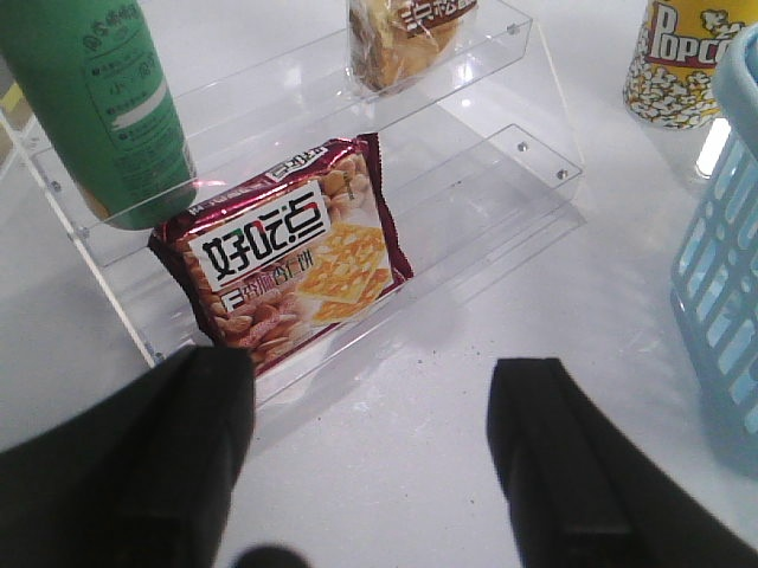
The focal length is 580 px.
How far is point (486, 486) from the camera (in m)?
0.35
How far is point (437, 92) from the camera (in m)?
0.42
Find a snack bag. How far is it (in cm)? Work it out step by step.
Position in the image: (286, 257)
Endpoints: (193, 308), (384, 201)
Apparent span = √((384 − 193)² + (308 − 201)²) = 219 px
True span ≈ 13.5 cm
Depth = focal length × true span ÷ apparent span = 580 × 13.5 ÷ 219 = 35.8 cm
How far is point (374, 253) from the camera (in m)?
0.39
